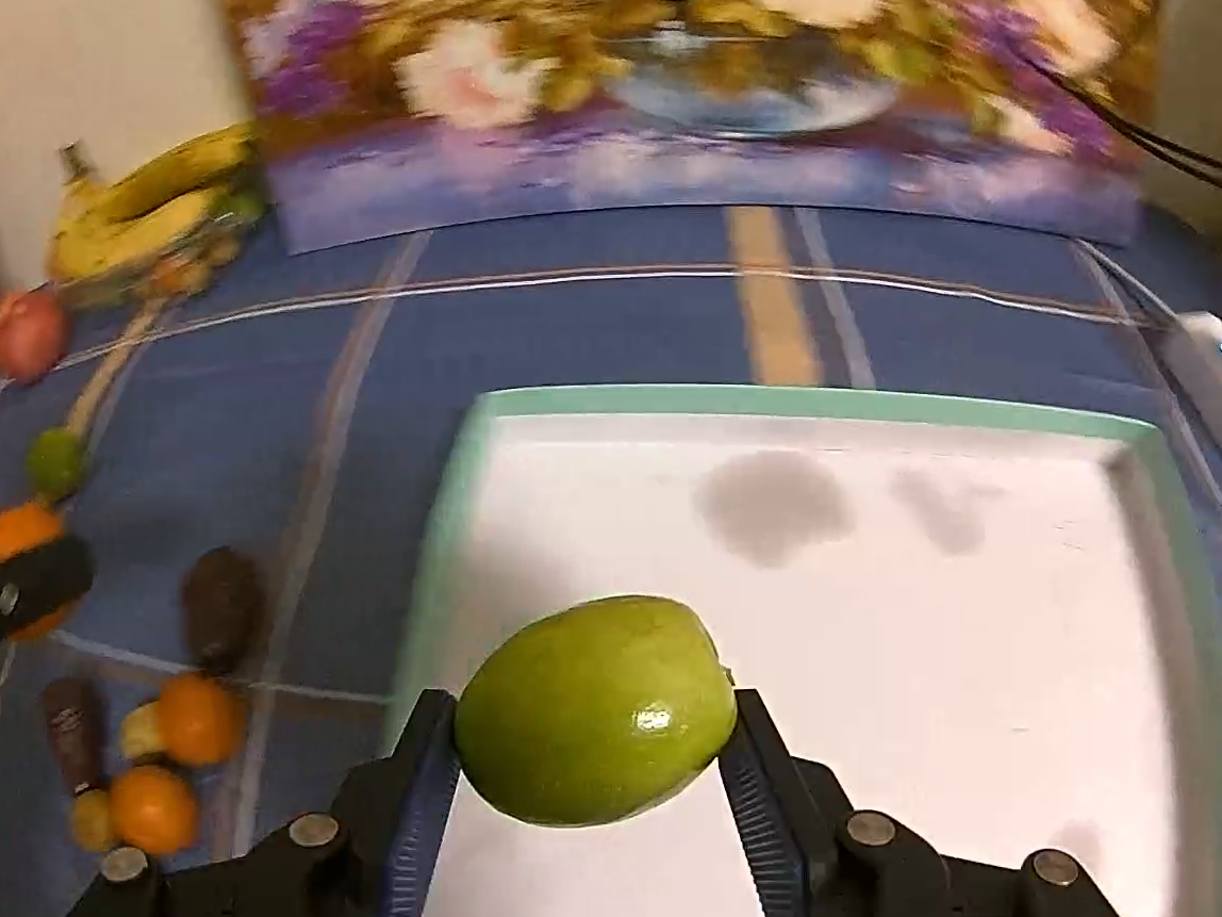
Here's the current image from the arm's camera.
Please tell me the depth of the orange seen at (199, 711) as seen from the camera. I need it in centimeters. 20.3 centimeters
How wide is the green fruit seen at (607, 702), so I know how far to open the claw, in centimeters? 4.6 centimeters
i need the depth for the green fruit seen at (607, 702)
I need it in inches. 3.8 inches
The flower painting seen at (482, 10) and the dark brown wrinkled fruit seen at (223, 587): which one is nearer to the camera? the dark brown wrinkled fruit
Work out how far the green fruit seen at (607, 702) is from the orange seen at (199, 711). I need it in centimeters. 18.3 centimeters
